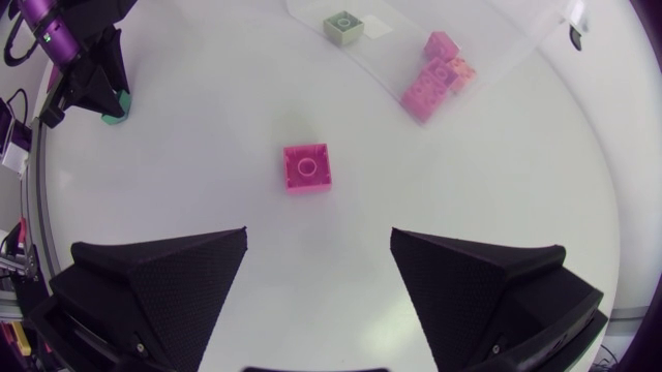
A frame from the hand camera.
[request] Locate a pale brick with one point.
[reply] [341, 26]
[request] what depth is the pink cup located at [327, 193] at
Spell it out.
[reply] Can't see any pink cup
